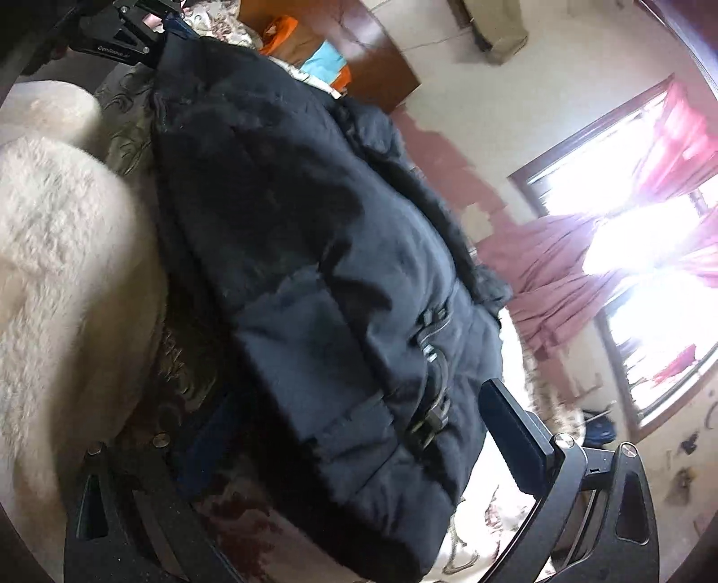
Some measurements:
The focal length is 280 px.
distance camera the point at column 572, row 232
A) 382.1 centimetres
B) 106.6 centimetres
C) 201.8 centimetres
B)
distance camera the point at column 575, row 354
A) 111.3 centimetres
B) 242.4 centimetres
A)
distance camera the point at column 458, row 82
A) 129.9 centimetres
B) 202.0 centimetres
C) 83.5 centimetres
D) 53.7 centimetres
A)
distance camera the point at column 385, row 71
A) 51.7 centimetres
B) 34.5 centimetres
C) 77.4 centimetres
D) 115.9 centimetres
D)
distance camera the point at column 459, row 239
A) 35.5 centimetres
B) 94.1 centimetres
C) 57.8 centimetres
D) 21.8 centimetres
A)
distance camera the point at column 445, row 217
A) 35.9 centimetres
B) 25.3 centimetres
A)
